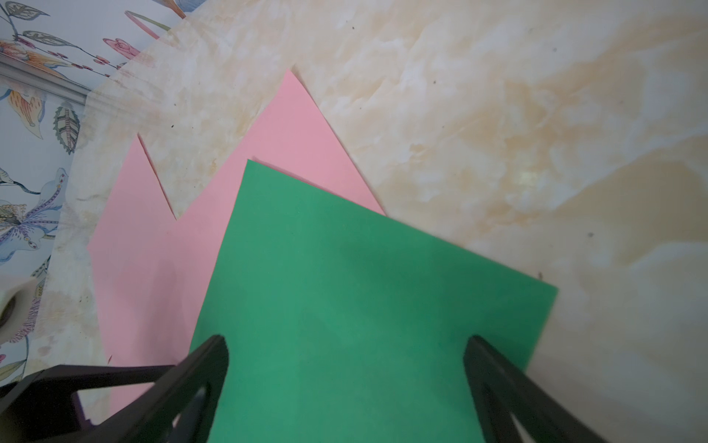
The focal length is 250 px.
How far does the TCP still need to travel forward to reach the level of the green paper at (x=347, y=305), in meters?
Looks like 0.030 m.

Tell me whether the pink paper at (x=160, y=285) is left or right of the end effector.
Left, as far as I can tell.

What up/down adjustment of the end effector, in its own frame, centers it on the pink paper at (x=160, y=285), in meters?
Move the gripper 0.073 m down.

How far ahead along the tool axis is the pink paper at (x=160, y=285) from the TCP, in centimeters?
The pink paper at (x=160, y=285): 11.6 cm.

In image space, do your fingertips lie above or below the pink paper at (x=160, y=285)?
The fingertips appear below the pink paper at (x=160, y=285) in the picture.

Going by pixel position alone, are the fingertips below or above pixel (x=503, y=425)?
The fingertips appear above pixel (x=503, y=425) in the camera image.

